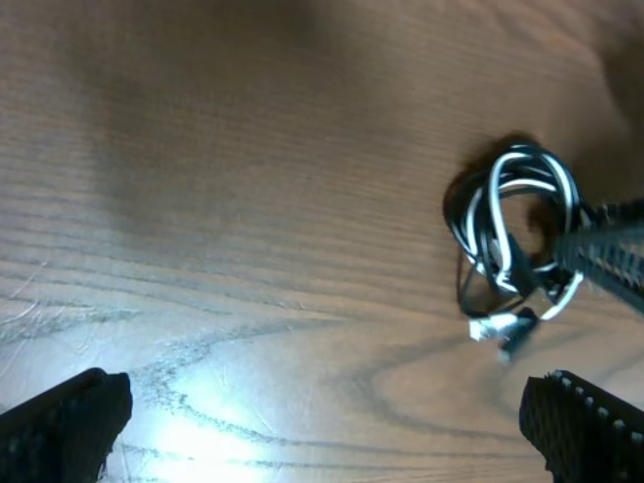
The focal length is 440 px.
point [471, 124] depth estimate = 10.2 in
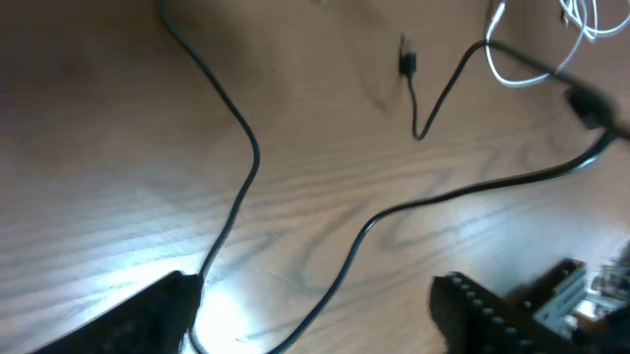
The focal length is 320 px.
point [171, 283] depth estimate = 3.4 in
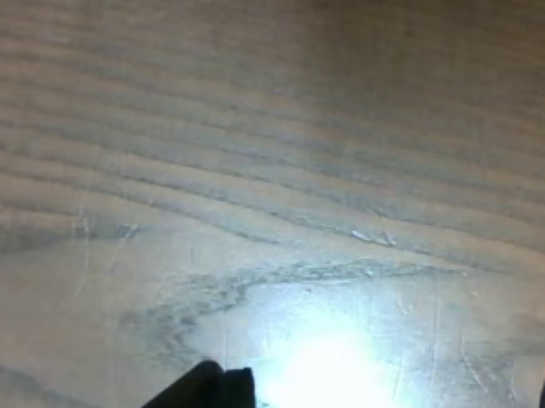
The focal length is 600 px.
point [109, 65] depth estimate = 7.9 in
